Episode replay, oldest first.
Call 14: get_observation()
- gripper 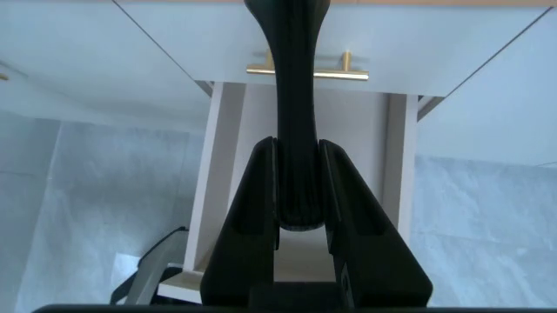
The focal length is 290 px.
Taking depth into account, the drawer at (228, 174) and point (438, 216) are 75.1 cm apart.
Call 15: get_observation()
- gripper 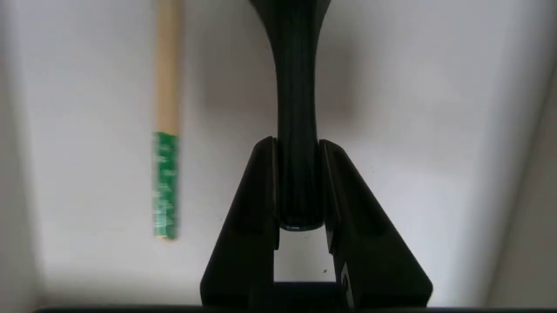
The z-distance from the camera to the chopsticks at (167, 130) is 19.9 cm.
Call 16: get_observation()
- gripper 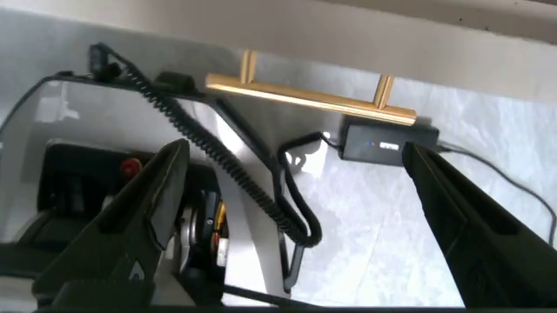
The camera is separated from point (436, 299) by 90.6 cm.
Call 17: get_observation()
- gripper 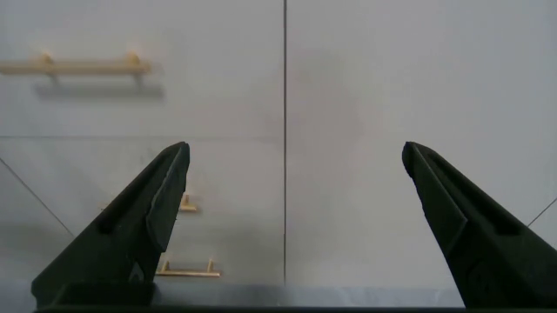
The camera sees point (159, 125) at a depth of 35.7 cm.
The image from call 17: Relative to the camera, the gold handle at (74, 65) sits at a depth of 28.6 cm.
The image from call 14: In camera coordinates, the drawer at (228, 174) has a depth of 62.2 cm.
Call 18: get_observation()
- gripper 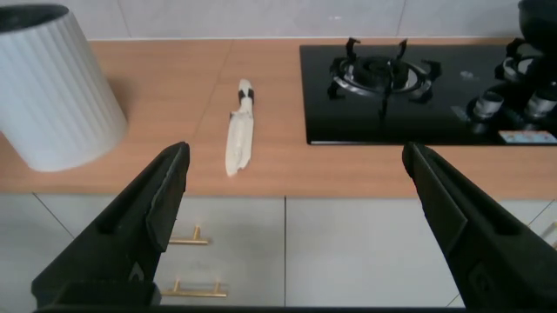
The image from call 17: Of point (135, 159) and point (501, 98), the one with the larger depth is point (135, 159).
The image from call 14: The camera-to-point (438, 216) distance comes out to 96.0 cm.
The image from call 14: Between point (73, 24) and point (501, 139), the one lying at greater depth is point (501, 139).
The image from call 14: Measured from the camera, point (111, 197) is 113.7 cm away.
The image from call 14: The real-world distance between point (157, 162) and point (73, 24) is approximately 83.9 cm.
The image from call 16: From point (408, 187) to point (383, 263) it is 25.8 cm.
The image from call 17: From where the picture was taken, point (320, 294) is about 76.6 cm away.
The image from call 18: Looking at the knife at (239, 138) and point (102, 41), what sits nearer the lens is the knife at (239, 138).
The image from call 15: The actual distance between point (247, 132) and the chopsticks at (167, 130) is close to 5.6 cm.
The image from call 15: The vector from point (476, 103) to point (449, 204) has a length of 7.0 cm.
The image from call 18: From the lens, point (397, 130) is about 52.0 cm away.
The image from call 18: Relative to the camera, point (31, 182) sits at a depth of 42.5 cm.
